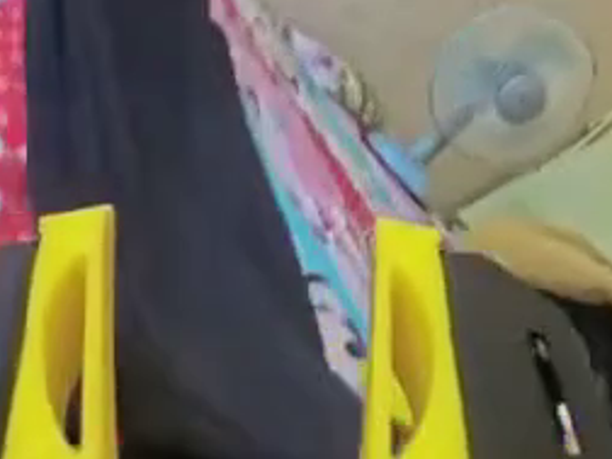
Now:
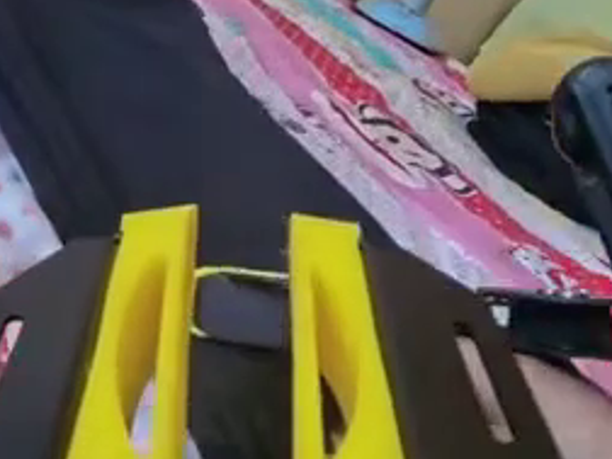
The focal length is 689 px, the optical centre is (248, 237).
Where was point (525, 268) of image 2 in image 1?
hidden
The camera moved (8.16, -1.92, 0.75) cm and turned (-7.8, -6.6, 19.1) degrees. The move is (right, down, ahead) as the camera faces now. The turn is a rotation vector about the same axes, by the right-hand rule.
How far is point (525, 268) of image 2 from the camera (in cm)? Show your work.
In image 1: hidden, so can't triangulate
Depth by eye ≈ 56.8 cm
